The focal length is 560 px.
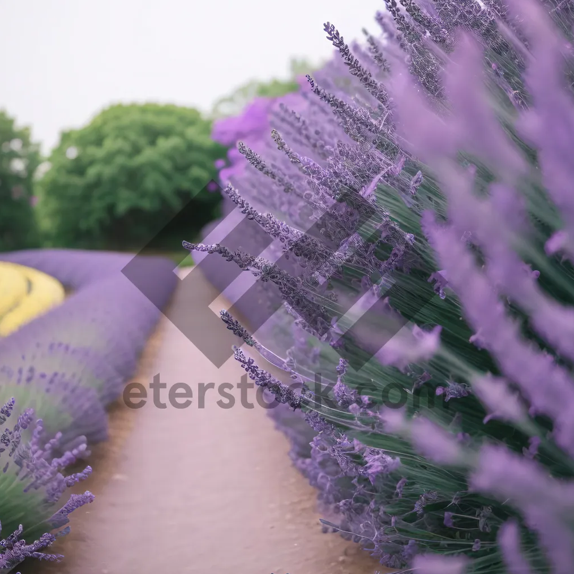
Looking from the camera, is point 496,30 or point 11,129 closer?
point 496,30

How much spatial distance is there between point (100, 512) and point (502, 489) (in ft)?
10.9

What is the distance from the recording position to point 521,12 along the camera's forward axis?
2.89 feet

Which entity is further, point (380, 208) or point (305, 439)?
point (305, 439)

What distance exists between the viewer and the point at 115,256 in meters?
17.0

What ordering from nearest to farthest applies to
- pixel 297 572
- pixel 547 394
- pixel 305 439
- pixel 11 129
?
pixel 547 394
pixel 297 572
pixel 305 439
pixel 11 129

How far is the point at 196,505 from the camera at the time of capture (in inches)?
139

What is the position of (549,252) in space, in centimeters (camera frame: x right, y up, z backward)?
(67, 9, -144)

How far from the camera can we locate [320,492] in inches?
115

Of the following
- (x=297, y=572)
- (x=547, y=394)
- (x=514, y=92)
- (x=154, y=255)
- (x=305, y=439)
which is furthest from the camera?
(x=154, y=255)

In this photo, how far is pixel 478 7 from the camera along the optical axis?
7.52 ft

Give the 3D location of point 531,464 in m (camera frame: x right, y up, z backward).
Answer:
(0.55, -0.40, -1.25)

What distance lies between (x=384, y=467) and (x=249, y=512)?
1900mm

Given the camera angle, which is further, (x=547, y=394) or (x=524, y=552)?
(x=524, y=552)

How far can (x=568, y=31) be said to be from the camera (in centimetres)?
208

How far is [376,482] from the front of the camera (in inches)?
83.2

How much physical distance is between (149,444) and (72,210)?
2701cm

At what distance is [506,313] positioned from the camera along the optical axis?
160 cm

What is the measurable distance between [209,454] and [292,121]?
8.52 feet

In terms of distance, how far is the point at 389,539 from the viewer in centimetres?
200

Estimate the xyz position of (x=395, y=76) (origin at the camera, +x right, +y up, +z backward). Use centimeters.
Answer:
(46, 90, -238)

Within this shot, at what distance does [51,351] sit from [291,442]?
7.71 feet

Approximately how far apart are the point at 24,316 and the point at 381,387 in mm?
6667
